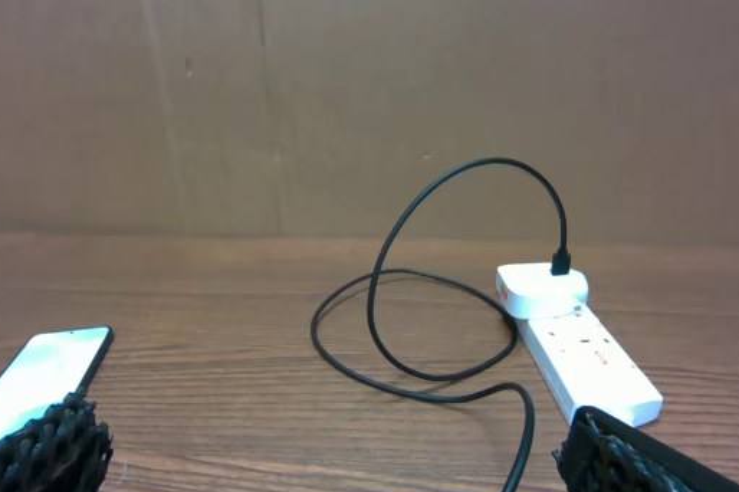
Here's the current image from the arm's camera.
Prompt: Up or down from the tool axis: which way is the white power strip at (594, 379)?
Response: down

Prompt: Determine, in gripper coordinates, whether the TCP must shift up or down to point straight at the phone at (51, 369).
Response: down

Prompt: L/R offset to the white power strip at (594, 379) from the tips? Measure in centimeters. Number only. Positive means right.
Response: +17.9

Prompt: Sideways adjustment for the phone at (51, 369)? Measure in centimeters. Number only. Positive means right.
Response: -24.9

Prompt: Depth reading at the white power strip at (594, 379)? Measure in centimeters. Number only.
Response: 33.1

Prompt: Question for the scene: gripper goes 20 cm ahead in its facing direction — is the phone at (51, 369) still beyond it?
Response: Yep

